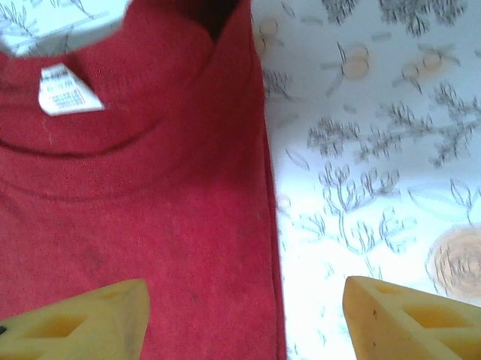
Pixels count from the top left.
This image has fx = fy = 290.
Prompt: Using the camera axes x right, y down, z forward, what are the x, y, z coordinates of the small white tag in cm?
Response: (-8.1, -3.9, 13.1)

